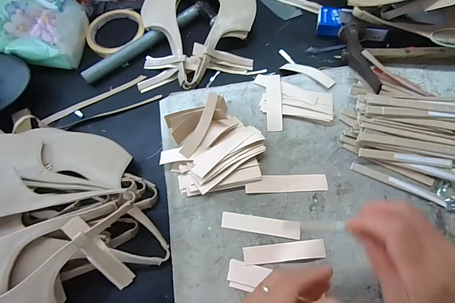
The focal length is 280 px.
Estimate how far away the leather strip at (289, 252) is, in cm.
29.3
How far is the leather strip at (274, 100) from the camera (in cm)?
36.9
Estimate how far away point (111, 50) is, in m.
0.460
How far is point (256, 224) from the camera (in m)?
0.303
